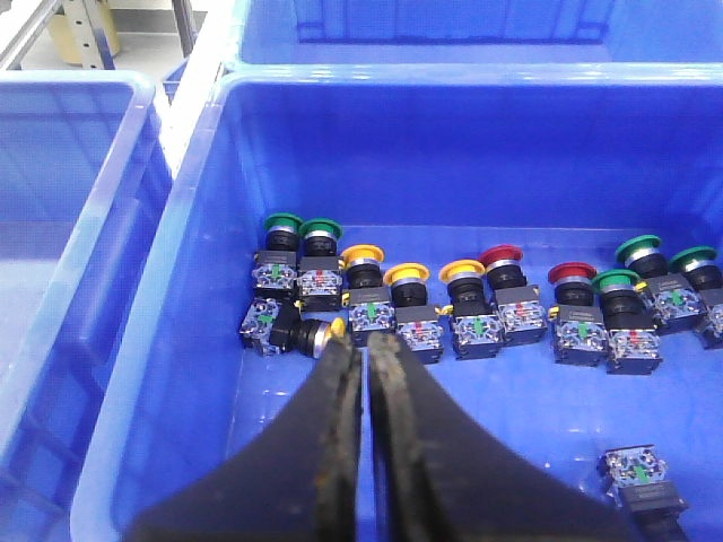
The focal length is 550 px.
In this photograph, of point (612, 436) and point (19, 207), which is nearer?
point (612, 436)

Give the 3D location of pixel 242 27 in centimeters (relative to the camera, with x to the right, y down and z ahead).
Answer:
(-9.9, -18.0, 45.8)

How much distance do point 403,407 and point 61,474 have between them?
0.868ft

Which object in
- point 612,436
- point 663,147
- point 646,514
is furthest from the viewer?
point 663,147

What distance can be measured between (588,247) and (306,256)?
0.836 feet

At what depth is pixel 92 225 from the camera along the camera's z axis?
318mm

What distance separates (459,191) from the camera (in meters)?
0.482

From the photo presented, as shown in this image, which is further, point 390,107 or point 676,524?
point 390,107

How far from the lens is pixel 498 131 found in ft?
1.412

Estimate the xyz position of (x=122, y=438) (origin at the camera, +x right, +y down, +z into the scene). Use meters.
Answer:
(-0.103, 0.083, 0.241)

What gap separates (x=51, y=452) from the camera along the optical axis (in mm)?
273

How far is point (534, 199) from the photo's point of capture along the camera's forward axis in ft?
1.599

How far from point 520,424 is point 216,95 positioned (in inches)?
12.64

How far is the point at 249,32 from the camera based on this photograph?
1.562 ft

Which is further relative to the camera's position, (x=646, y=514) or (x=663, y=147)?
(x=663, y=147)

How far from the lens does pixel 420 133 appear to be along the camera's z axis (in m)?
0.434

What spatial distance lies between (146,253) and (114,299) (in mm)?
54

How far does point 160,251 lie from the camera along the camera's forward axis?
0.303 m

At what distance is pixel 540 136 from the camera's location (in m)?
0.433

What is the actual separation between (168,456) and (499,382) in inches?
9.70

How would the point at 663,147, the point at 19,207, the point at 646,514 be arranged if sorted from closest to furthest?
the point at 646,514
the point at 663,147
the point at 19,207

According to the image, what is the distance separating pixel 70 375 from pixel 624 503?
0.331 meters

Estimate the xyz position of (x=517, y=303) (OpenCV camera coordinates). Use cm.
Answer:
(12.3, 4.5, 43.9)
